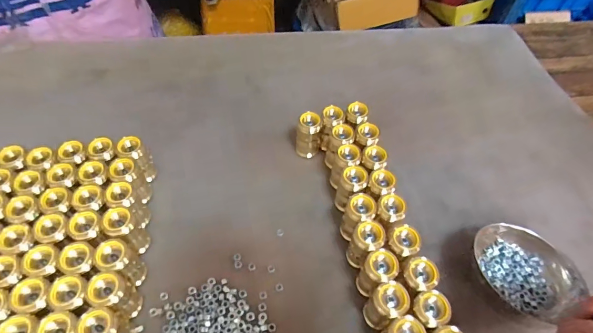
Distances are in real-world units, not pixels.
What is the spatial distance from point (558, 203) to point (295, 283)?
340 mm

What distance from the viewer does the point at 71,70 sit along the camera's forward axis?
55.5 centimetres

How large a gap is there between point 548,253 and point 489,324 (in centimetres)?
10.2

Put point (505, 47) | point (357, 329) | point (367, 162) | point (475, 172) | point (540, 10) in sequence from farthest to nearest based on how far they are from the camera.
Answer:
1. point (540, 10)
2. point (505, 47)
3. point (475, 172)
4. point (367, 162)
5. point (357, 329)

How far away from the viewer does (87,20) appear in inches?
23.49

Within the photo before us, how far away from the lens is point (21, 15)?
571 millimetres

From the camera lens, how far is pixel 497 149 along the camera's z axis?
0.497 metres

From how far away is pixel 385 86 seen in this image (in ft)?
1.756

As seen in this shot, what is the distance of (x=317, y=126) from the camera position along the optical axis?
17.63 inches

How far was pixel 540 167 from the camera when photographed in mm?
475

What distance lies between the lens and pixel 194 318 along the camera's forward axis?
35.7cm

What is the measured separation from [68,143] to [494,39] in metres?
0.700

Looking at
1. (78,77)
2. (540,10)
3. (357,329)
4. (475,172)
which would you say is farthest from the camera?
(540,10)

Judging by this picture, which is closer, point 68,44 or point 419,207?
point 419,207

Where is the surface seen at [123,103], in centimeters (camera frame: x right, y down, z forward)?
(-25.7, -9.4, 52.5)

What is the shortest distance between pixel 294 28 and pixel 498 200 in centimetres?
108.6

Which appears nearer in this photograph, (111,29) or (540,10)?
(111,29)

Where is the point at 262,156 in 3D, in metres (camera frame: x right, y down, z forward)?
(-0.047, -0.014, 0.481)

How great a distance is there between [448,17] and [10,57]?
139.9cm

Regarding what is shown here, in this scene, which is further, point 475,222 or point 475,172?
point 475,172

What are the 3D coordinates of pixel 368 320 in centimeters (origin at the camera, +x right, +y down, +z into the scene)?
(7.5, 15.9, 36.6)

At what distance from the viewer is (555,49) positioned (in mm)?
672

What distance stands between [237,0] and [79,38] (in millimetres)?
619
